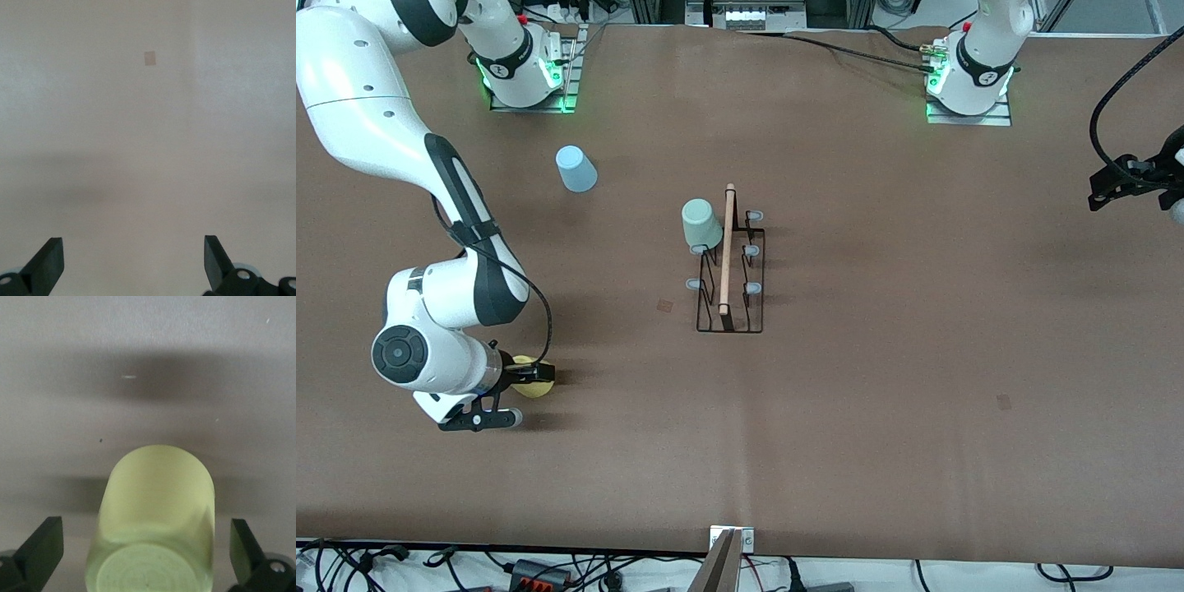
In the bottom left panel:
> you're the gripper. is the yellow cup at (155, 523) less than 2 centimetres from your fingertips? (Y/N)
N
